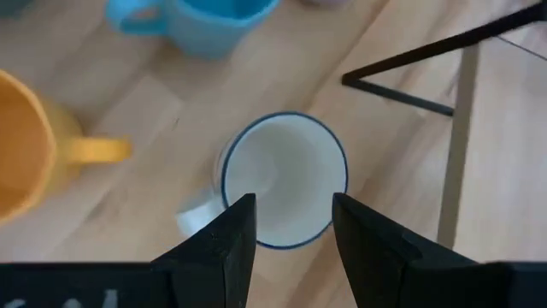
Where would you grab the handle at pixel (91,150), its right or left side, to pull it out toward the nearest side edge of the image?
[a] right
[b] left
b

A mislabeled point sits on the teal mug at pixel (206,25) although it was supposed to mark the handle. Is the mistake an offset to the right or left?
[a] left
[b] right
b

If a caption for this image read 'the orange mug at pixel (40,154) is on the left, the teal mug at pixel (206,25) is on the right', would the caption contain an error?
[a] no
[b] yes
a

